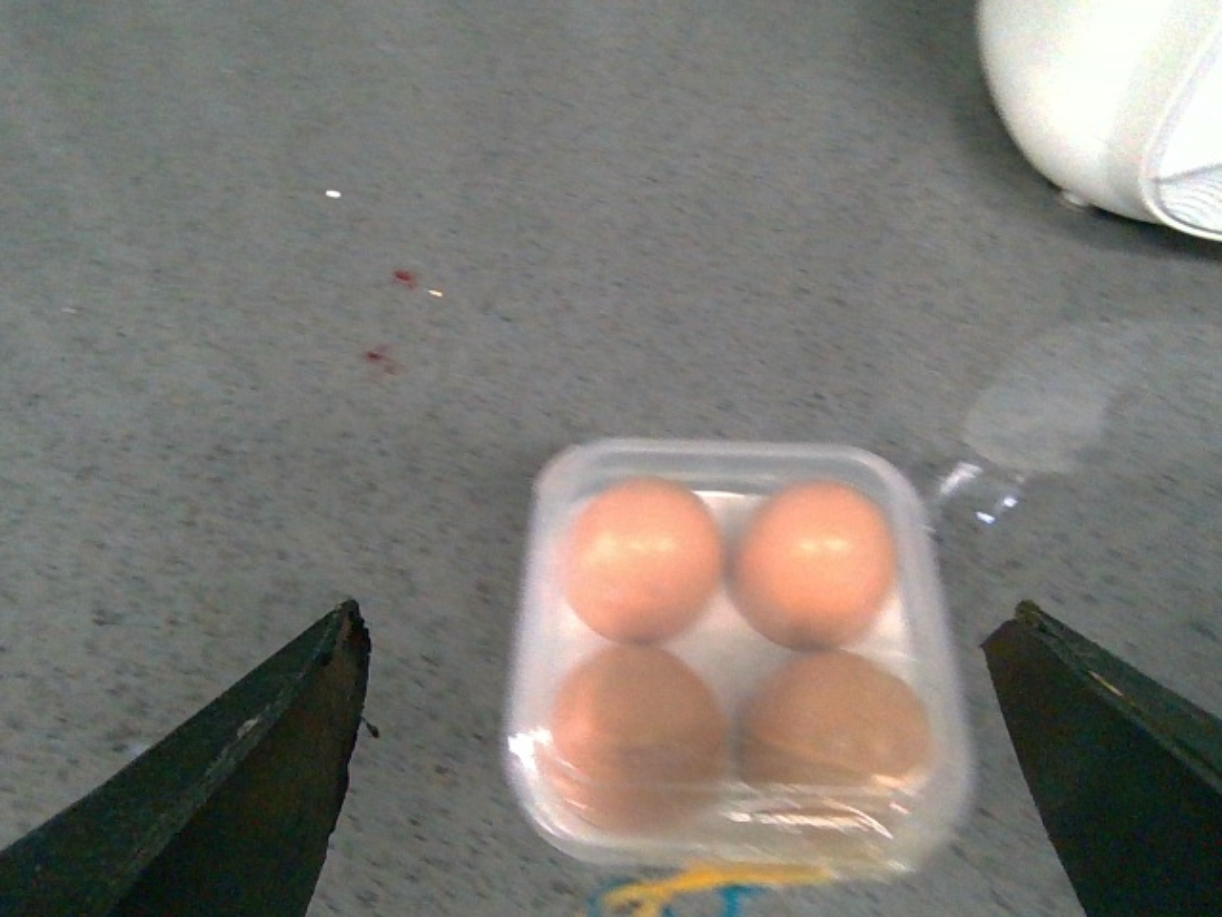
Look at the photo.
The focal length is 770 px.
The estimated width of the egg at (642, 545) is 0.04 m.
